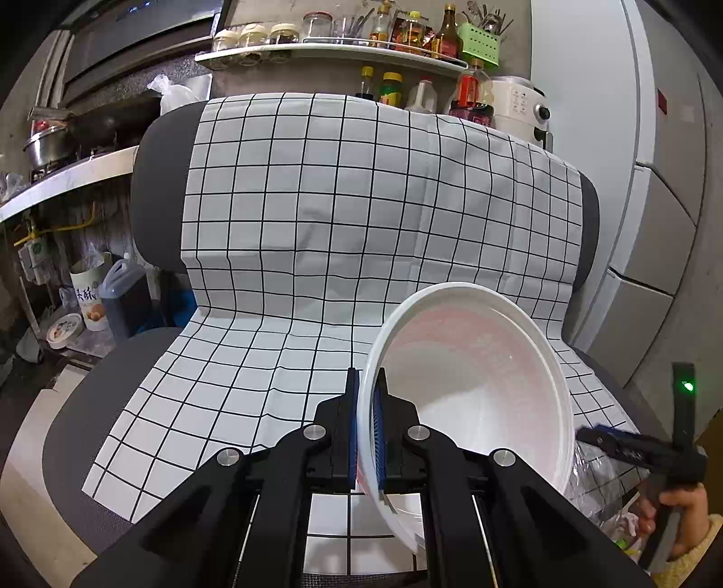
1. Which of the two, the white checked cloth at <343, 217> or the white disposable bowl at <470, 398>, is further from the camera? Tell me briefly.
Looks like the white checked cloth.
2. What's the camera's distance to the spot at pixel <324, 161>, in metres? Round it. Answer in a sentence.
I'd say 0.32 meters.
3. Compute the depth of the spot at pixel <309, 412> in camera coordinates. Report lengths in metres. Round it. Answer in a sentence.
It's about 0.26 meters away.
4. Would you say the spot at pixel <215, 193> lies more than 0.6 meters from where the camera is?
No.
5. Work out how far the spot at pixel <525, 473> is from the camera's viewpoint. Report lengths in metres. Round it. Answer in a sentence.
It's 0.05 meters away.
6. Could you work out the distance between the white disposable bowl at <470, 398> and the spot at pixel <483, 181>, in metres? Round it. Tell me briefly.
Just about 0.34 meters.
7. What's the distance from my viewpoint to the spot at pixel <417, 468>, in metres? Round it. Tell me briefly.
Maybe 0.06 meters.
